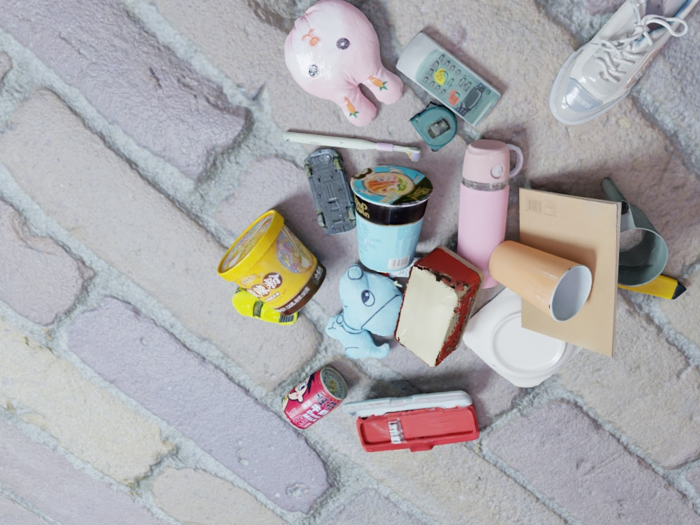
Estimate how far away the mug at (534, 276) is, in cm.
88.0
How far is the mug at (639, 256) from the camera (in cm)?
88.9
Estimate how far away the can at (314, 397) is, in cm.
107.1
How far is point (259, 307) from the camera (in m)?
1.009
